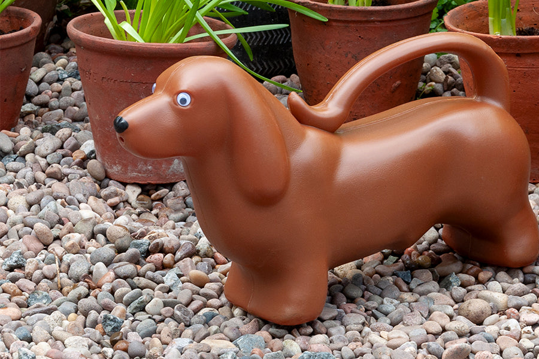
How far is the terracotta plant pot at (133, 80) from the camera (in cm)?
203.9
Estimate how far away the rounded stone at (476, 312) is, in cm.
185.8
